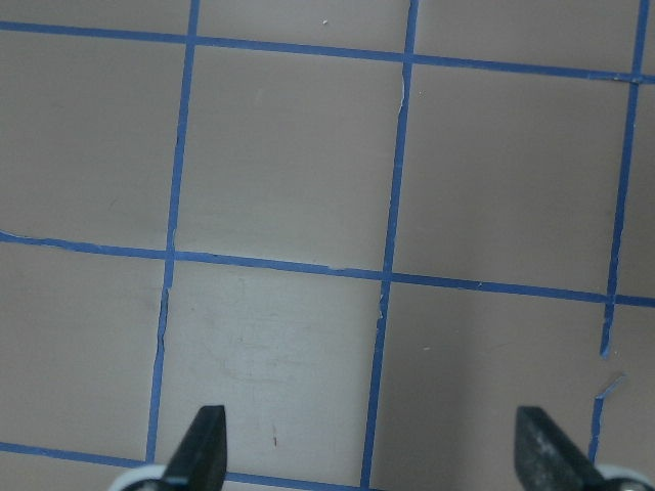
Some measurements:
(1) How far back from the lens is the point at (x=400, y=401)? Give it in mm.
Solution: Roughly 520 millimetres.
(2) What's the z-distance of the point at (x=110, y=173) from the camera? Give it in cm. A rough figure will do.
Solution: Maybe 53 centimetres.
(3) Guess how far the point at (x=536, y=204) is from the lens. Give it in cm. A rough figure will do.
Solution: Roughly 51 centimetres.
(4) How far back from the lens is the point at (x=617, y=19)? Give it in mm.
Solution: The depth is 508 millimetres.
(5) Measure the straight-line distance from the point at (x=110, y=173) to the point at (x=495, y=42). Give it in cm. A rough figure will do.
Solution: Somewhere around 45 centimetres.
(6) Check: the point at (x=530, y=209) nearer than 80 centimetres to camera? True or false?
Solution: True
